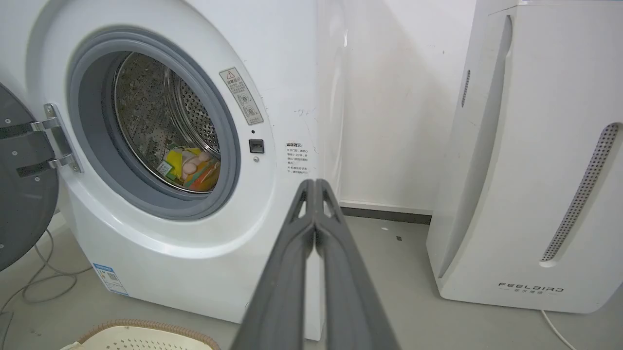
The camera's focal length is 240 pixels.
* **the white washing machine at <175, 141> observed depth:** 0.690 m
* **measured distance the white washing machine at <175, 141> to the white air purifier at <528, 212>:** 0.868 m
